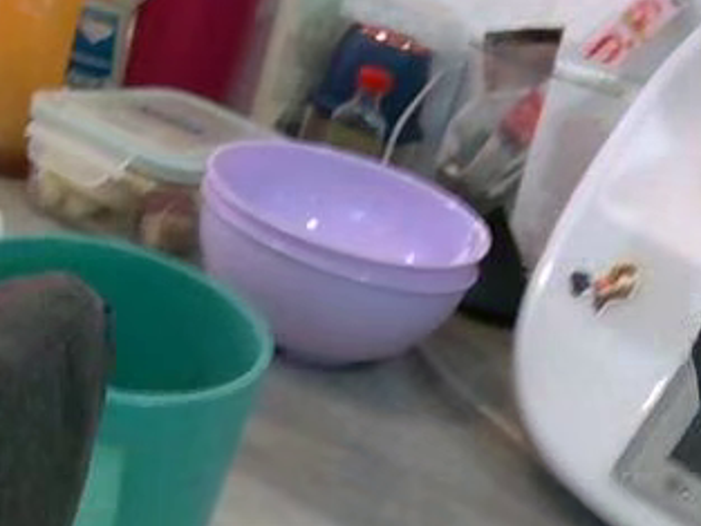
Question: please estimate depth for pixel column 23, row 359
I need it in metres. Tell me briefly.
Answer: Relative to the camera, pixel column 23, row 359 sits at a depth of 0.075 metres.

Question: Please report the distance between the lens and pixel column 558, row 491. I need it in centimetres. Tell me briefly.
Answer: Pixel column 558, row 491 sits 39.0 centimetres from the camera.

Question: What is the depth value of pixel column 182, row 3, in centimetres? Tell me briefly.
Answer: Pixel column 182, row 3 appears at a camera distance of 68.1 centimetres.

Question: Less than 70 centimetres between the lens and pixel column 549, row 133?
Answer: yes

